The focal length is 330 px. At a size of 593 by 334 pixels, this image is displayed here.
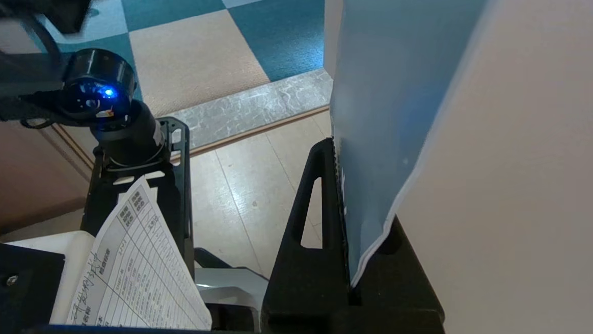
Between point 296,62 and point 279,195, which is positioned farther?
point 296,62

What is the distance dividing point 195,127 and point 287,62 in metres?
0.536

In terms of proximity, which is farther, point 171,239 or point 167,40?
point 167,40

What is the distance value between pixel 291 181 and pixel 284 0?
125.4 cm

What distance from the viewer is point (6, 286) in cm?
18.2

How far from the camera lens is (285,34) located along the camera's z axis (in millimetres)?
1682

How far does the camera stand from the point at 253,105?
135.7cm

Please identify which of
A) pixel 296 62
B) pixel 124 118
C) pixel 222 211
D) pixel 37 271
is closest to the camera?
pixel 37 271

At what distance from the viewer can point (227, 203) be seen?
111.2 centimetres

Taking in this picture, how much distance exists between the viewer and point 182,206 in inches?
19.07

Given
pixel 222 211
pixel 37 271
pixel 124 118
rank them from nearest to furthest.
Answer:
pixel 37 271 < pixel 124 118 < pixel 222 211

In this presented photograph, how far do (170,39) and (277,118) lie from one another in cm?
82.5

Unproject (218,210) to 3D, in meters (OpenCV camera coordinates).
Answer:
(-0.259, 0.144, 1.098)

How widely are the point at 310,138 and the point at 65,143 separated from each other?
776 mm

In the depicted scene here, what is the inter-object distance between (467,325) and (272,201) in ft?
2.246

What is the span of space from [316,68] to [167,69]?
2.272 feet

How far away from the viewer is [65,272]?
203 millimetres

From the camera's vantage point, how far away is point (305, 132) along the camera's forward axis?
127.9 cm

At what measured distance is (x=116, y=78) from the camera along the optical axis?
41.2 cm

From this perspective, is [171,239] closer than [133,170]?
Yes

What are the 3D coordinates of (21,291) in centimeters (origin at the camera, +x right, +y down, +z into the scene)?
(-15.0, 6.8, 18.1)

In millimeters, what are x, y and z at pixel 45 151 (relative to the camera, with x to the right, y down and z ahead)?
(-701, -44, 928)

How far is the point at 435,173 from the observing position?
55.3 centimetres
